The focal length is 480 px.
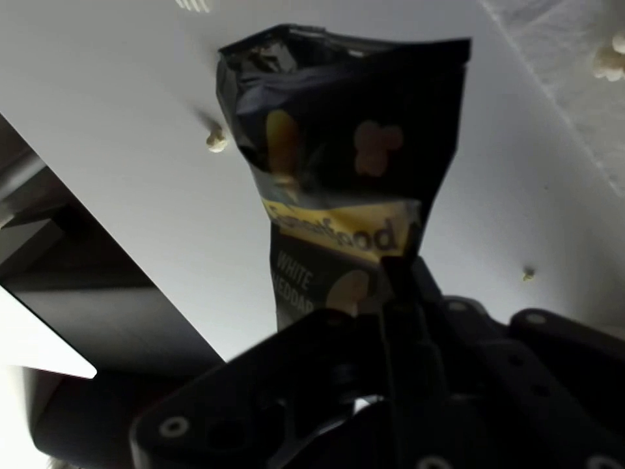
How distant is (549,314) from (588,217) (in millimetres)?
203

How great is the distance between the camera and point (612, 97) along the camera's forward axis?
0.783 ft

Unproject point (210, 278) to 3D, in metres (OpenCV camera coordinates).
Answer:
(-0.115, 0.049, 0.537)

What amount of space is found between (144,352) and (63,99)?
127.5 centimetres

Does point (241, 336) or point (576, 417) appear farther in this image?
point (241, 336)

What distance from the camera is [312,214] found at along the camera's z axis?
5.87 inches

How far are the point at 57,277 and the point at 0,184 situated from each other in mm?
437

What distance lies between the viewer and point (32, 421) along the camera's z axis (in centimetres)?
188.4

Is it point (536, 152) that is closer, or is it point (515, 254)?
point (536, 152)

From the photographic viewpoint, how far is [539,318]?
4.76 inches

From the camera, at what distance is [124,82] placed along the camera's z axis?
37.8 cm

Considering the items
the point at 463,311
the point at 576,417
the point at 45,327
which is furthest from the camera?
the point at 45,327

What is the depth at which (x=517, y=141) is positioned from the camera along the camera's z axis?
0.276 m

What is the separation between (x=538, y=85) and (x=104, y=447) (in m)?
1.781

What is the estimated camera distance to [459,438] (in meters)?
0.075

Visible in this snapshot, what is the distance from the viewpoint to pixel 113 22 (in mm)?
341

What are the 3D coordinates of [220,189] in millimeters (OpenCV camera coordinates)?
(-81, -40, 420)

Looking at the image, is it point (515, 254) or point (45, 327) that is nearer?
point (515, 254)

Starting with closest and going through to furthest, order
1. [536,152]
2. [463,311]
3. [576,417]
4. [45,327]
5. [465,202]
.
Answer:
1. [576,417]
2. [463,311]
3. [536,152]
4. [465,202]
5. [45,327]

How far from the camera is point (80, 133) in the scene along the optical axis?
1.474 ft

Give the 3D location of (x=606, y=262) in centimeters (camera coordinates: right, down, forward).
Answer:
(18.9, 1.8, 30.8)

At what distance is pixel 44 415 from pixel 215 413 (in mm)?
2174

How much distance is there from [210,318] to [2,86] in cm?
33.5
